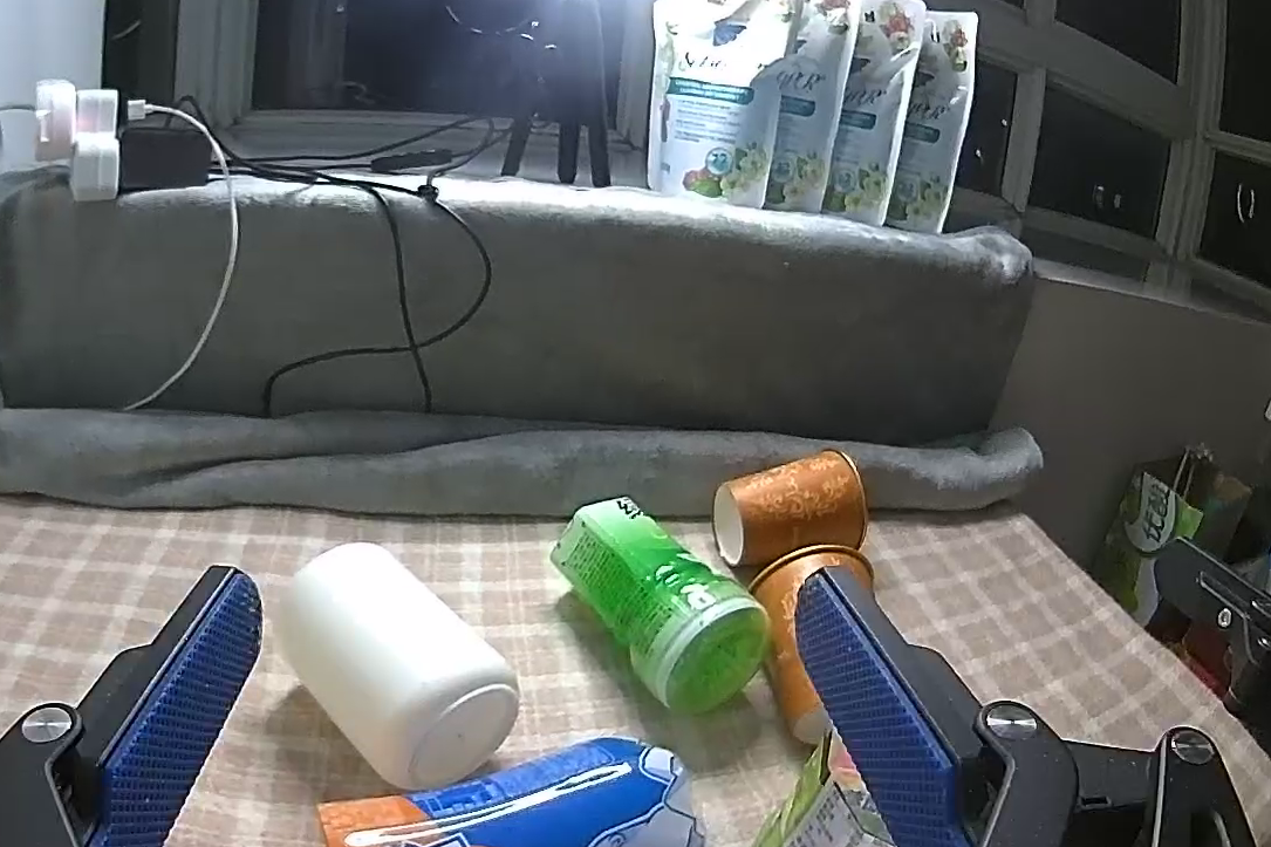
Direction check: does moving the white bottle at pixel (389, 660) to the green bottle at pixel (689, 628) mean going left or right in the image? right
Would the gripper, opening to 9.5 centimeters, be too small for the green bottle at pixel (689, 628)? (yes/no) no
